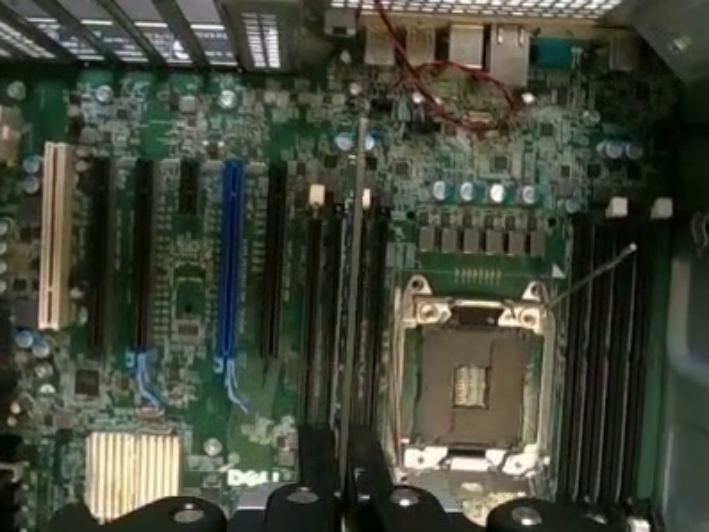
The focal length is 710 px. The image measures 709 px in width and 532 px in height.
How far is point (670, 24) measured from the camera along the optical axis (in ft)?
0.881

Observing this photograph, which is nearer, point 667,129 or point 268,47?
point 268,47

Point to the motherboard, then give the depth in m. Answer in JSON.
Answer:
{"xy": [195, 329], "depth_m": 0.330}

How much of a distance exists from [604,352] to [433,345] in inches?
3.20

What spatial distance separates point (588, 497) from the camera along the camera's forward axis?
0.348 metres

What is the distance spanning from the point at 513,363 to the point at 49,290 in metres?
0.219

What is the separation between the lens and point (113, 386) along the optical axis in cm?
32.9

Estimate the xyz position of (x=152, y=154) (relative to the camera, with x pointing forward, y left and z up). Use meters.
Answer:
(0.324, 0.096, 0.053)

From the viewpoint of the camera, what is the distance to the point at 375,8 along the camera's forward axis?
0.934 ft

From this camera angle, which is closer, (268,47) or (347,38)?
(268,47)

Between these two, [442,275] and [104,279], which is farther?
[442,275]

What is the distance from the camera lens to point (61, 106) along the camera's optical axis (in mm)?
318

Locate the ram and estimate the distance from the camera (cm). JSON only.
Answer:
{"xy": [352, 295], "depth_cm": 33.1}

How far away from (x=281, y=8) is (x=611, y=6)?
13.8cm

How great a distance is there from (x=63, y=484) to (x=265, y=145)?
191mm

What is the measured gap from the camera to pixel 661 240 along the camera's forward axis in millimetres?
344

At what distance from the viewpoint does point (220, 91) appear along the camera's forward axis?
32.6cm

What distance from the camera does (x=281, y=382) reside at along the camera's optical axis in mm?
336

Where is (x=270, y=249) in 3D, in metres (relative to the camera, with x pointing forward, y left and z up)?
(0.325, 0.039, 0.008)
